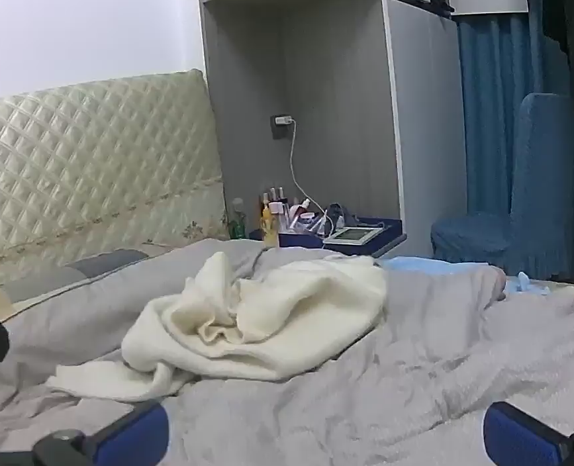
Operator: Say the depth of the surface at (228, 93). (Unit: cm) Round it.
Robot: 165 cm
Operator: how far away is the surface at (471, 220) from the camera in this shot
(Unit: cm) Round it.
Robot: 200 cm
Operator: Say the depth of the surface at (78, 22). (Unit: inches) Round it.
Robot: 51 in
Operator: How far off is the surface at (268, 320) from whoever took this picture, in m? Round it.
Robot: 0.72 m
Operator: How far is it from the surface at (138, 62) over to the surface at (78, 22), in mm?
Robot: 252 mm
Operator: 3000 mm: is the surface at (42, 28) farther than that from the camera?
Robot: No
